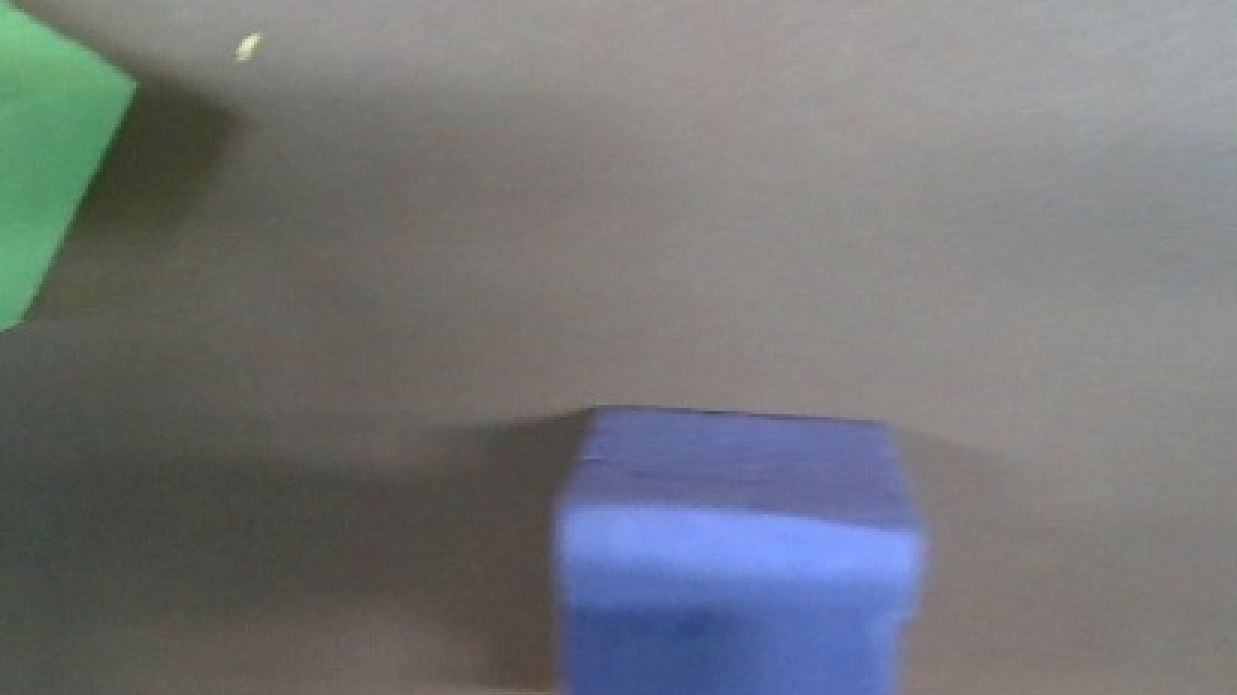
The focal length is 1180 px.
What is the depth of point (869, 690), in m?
0.192
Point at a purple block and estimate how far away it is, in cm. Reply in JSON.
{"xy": [742, 551], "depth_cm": 18.8}
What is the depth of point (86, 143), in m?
0.226
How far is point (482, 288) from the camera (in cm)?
24.1
